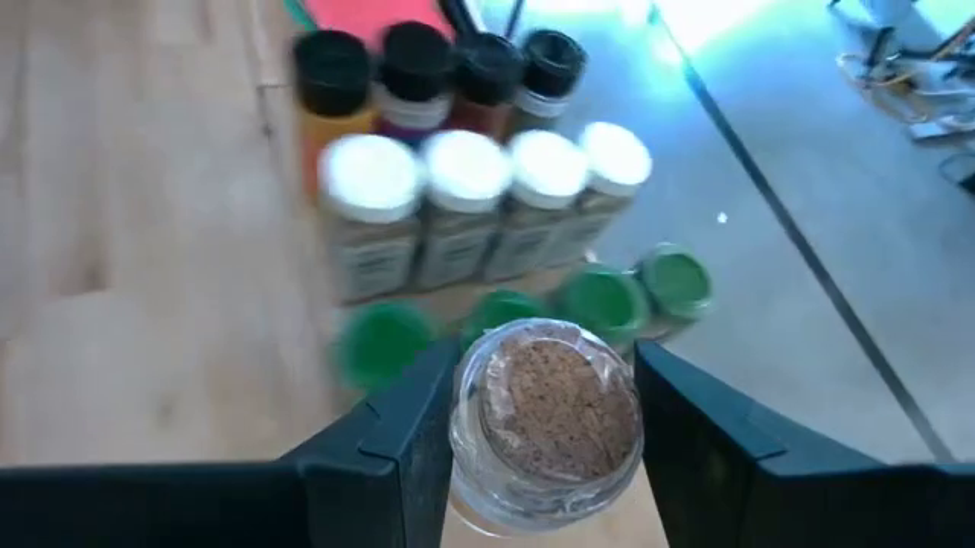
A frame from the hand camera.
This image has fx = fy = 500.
the pale lid near (370, 187) / the green-lidded jar near (390, 334) distance (cm): 7
the pale lid near (370, 187) width (cm): 5
estimated depth of the pale lid near (370, 187) (cm): 23
